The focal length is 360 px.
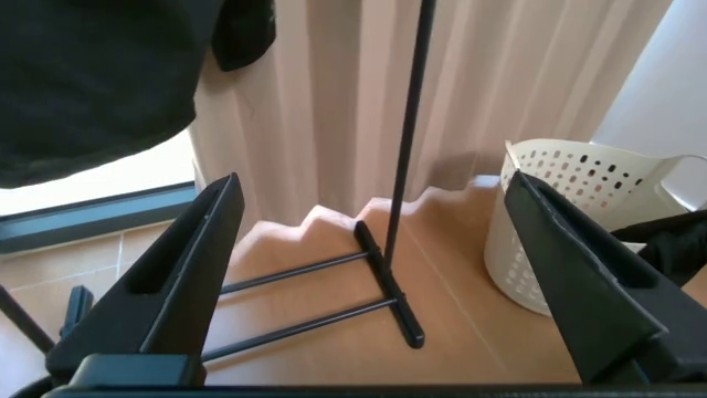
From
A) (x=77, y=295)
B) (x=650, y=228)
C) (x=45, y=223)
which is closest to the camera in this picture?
(x=650, y=228)

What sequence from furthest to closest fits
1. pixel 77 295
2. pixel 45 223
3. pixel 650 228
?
pixel 45 223 > pixel 77 295 > pixel 650 228

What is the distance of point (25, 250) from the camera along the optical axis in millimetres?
1042

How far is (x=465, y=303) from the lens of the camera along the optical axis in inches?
37.88

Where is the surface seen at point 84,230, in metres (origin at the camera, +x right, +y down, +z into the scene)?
(-0.788, 0.092, 1.066)

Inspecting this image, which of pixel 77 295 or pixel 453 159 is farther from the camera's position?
pixel 453 159

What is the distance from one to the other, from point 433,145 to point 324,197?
1.221 feet

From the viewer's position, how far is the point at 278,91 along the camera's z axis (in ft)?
2.663

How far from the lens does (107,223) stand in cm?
107.7

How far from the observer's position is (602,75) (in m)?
1.140

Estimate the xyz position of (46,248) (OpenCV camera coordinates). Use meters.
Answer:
(-0.890, 0.143, 1.053)

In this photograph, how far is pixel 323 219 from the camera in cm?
118.2

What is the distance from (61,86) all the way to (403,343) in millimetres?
811

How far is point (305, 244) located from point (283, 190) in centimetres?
19.2

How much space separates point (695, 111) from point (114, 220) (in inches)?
69.68

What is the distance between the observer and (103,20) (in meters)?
0.327

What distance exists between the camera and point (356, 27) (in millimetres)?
767

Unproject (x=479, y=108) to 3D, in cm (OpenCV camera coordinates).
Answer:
(37.6, -26.2, 103.6)

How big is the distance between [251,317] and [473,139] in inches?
32.11

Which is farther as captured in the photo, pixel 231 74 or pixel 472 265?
pixel 472 265

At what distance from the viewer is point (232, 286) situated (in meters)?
0.954

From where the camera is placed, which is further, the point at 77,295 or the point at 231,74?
the point at 77,295

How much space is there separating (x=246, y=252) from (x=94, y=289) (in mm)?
402
